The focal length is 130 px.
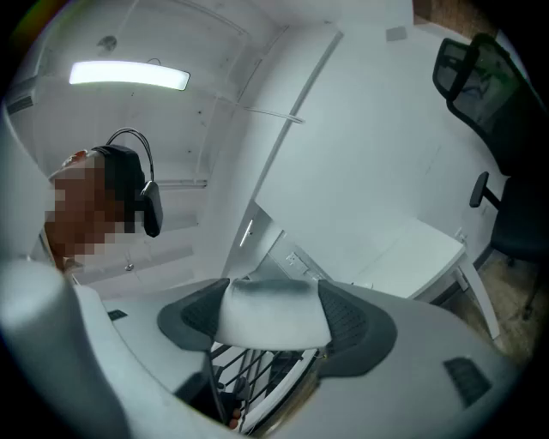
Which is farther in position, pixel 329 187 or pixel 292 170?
pixel 292 170

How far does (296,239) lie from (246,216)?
83.5 centimetres

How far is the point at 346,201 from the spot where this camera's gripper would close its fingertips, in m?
1.08

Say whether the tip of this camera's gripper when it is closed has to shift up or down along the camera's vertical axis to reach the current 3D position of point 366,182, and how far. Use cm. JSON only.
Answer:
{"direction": "up", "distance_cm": 33.6}

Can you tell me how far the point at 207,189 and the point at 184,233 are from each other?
5.721 feet

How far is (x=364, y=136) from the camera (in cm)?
78.3

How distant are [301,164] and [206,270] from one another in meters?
3.77

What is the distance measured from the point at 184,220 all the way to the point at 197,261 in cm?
172.2

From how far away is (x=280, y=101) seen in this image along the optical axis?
110.5 centimetres

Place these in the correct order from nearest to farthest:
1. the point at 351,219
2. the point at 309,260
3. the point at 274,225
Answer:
the point at 351,219
the point at 309,260
the point at 274,225

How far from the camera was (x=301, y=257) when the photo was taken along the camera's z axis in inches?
147.93

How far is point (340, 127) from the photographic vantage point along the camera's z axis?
88.0 cm

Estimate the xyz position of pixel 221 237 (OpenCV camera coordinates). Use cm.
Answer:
(-98.5, 36.2, 232.2)

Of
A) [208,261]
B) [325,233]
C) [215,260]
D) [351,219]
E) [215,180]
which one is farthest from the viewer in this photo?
[208,261]

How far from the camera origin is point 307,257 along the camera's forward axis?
3628 millimetres

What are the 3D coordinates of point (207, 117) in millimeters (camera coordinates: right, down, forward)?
(-1010, -1539, 1523)

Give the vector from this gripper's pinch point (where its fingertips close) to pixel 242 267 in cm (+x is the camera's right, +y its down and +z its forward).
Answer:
(-126.2, 188.4, 480.8)

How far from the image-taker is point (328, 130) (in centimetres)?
95.2

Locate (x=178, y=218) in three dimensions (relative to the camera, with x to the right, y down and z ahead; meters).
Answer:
(-2.282, -0.014, 2.692)

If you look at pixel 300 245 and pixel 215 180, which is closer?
pixel 300 245

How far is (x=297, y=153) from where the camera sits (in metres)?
1.18

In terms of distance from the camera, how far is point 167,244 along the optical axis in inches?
119.26

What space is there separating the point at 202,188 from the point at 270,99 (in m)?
2.00

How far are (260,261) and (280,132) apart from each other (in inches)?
177.42

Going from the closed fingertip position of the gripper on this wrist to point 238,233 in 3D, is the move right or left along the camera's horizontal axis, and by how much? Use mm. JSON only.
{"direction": "left", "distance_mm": 554}

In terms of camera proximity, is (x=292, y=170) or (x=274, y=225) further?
(x=274, y=225)

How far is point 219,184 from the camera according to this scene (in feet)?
6.87
